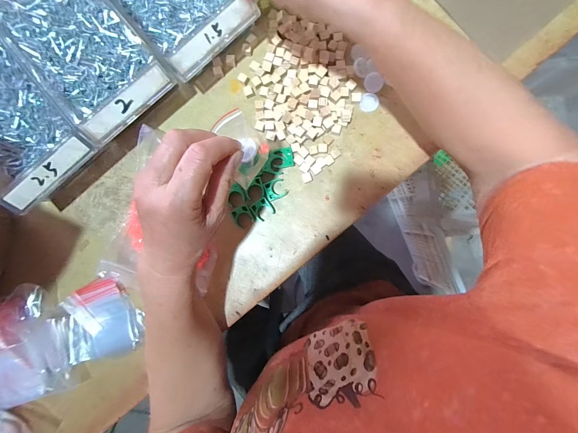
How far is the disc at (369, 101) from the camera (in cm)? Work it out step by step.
Endpoints: (359, 102), (379, 102)
Actual size ≈ 2.5 cm
Size in pixels = 379 − 359 = 20 px
Focal length ≈ 280 px
Distance from the camera = focal length × actual size ÷ size in pixels = 280 × 2.5 ÷ 20 = 35.0 cm
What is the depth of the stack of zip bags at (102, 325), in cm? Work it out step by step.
Endpoints: (67, 331), (143, 314)
Actual size ≈ 10.1 cm
Size in pixels = √((143 − 67)² + (331 − 314)²) = 78 px
Distance from the camera = focal length × actual size ÷ size in pixels = 280 × 10.1 ÷ 78 = 36.3 cm
